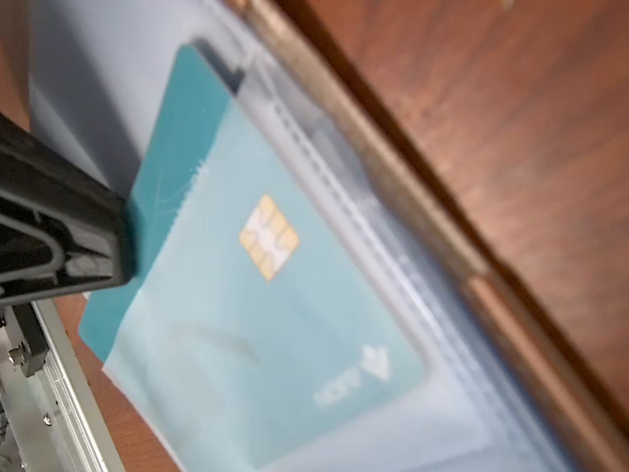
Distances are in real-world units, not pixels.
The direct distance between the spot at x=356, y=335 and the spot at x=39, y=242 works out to 8.0 centimeters.
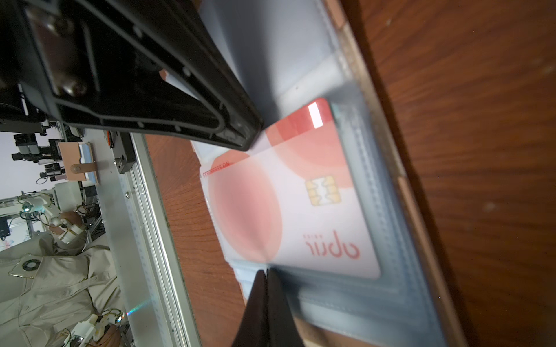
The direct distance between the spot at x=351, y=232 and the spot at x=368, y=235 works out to 0.6 centimeters.
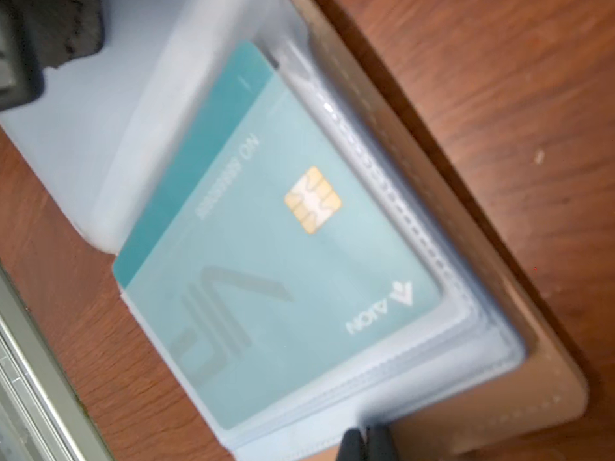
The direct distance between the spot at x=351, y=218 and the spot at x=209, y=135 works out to 3.4 centimeters.
